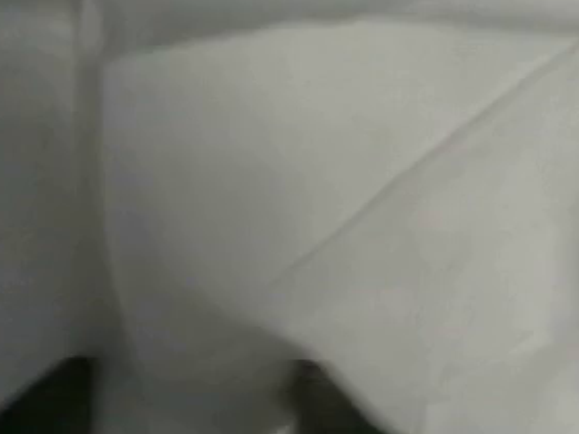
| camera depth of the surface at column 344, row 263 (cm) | 14.9 |
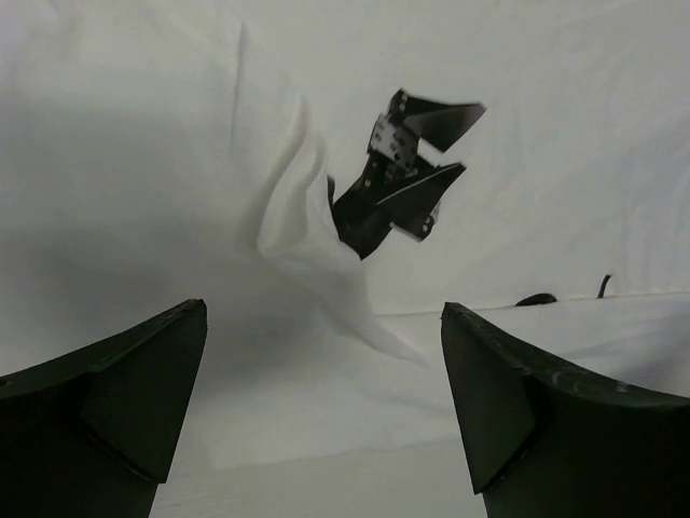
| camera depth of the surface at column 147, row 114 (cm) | 16.4 |
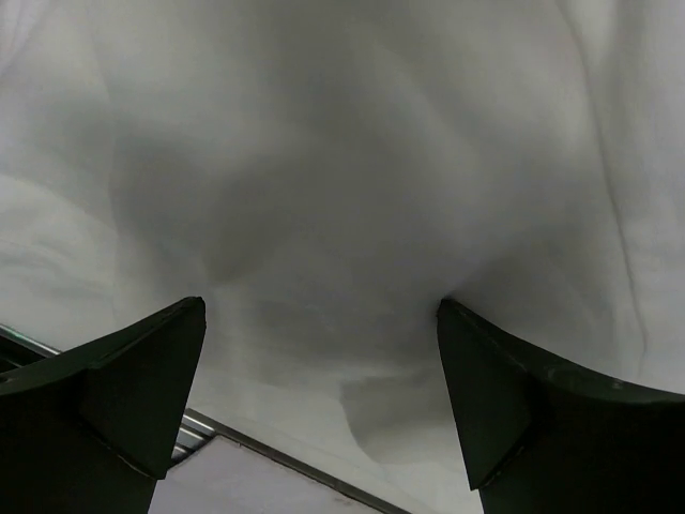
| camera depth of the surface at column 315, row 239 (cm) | 14.0 |
